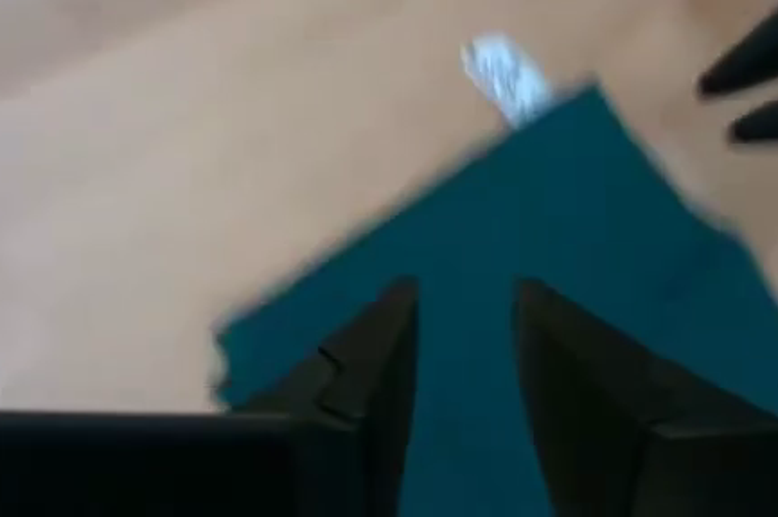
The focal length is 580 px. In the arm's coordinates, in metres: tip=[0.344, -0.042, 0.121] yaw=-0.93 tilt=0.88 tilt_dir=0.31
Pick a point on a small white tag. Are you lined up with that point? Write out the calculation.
Small white tag: pixel (502, 69)
Spot straight below the gripper: (310, 395)
Error right in the image: about 0.089 m
Error up in the image: about 0.173 m
Image right, in the arm's axes = (cos(yaw), sin(yaw)) = (cos(-0.93), sin(-0.93)) = (0.598, -0.802)
Image up, in the arm's axes = (-sin(yaw), cos(yaw)) = (0.802, 0.598)
Move = error right * image right + error up * image up = 0.089 * (0.598, -0.802) + 0.173 * (0.802, 0.598) = (0.192, 0.032) m
New position = tip + move = (0.344, -0.042) + (0.192, 0.032) = (0.536, -0.010) m
Length of the move = sqrt(0.192^2 + 0.032^2) = 0.195 m
Lined up (within 0.02 m)? 0.195 >= 0.02, so no
